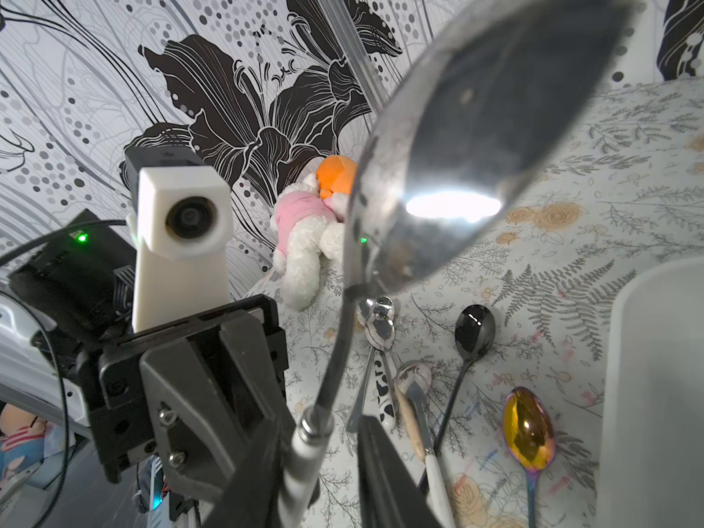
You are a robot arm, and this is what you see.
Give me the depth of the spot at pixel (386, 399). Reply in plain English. It's 0.32 m away.
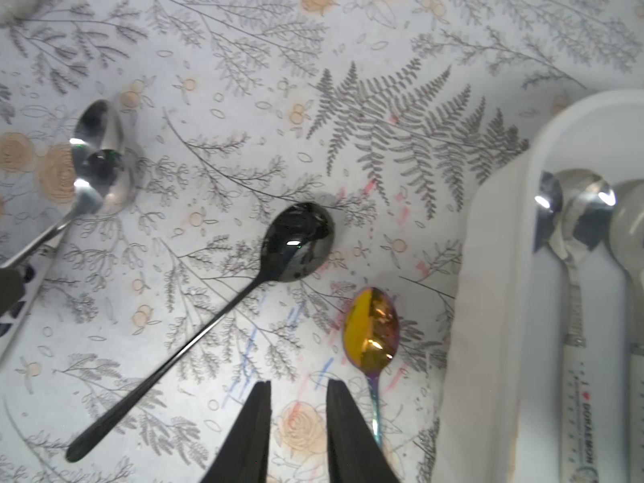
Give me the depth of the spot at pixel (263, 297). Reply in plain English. It's 0.17 m away.
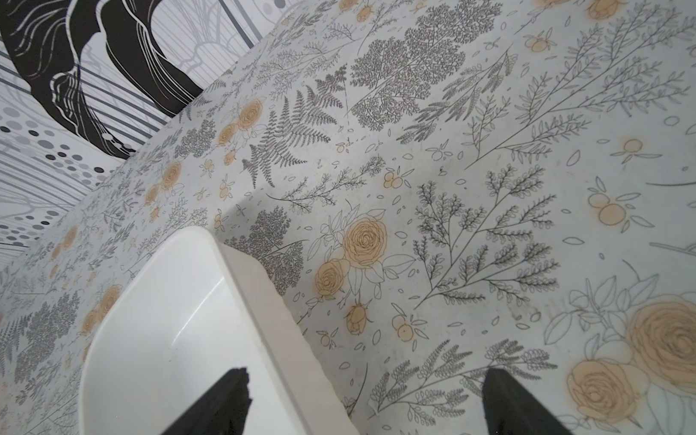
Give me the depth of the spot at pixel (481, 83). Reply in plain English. It's 0.22 m away.
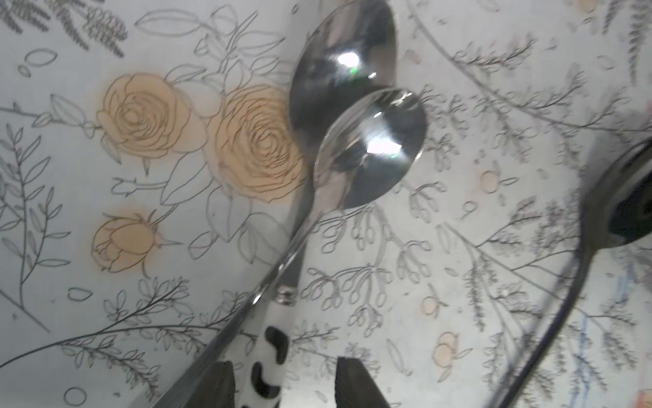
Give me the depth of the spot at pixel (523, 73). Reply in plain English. It's 0.15 m away.
